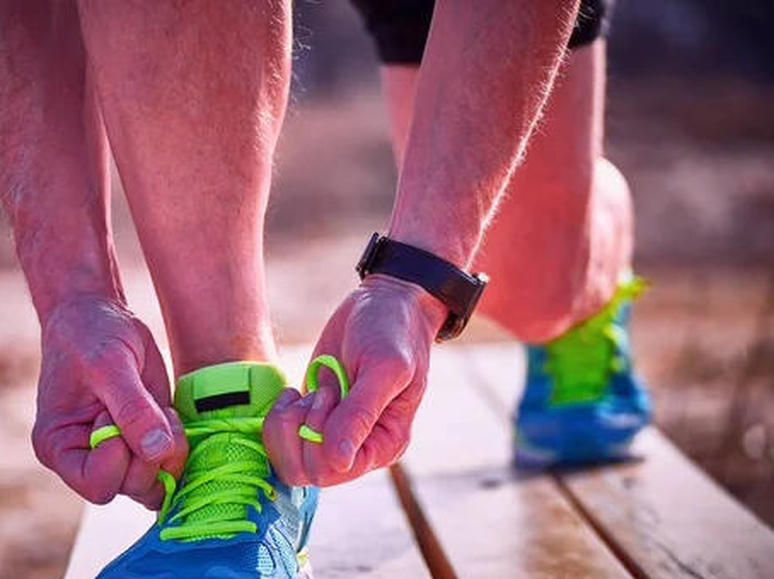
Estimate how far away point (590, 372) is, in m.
1.561
